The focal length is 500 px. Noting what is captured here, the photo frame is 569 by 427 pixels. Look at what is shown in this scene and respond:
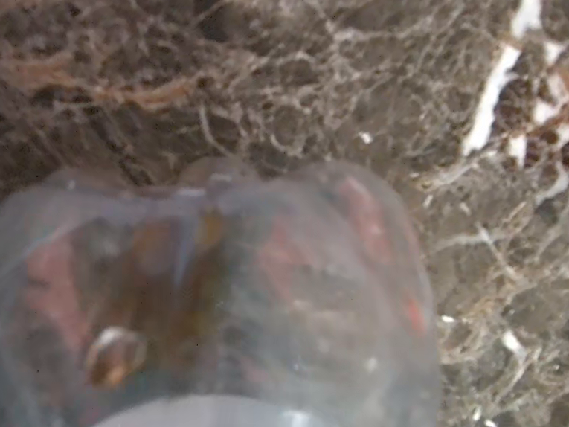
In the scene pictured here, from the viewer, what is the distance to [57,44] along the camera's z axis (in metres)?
0.09

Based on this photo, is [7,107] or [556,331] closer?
[7,107]

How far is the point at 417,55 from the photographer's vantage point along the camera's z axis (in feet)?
0.40

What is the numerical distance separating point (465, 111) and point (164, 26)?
0.243 ft

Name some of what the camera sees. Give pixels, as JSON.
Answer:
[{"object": "clear bottle", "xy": [192, 352]}]

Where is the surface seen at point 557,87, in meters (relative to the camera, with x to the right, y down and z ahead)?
(0.067, -0.029, 0.141)

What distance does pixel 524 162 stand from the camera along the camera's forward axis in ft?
0.46

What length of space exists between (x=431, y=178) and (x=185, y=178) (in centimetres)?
6.1

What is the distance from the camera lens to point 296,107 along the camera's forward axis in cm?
10.8

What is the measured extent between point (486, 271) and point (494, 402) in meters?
0.04

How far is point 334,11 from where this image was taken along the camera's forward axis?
11.0cm

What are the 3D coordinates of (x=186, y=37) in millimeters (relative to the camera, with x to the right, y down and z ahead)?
(-19, -31, 96)

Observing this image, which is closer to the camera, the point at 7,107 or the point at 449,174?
the point at 7,107

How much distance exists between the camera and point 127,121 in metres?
0.09

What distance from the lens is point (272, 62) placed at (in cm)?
10.5

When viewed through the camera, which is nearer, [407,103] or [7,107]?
[7,107]

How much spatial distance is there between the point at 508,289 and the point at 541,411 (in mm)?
40

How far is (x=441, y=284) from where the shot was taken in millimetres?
133
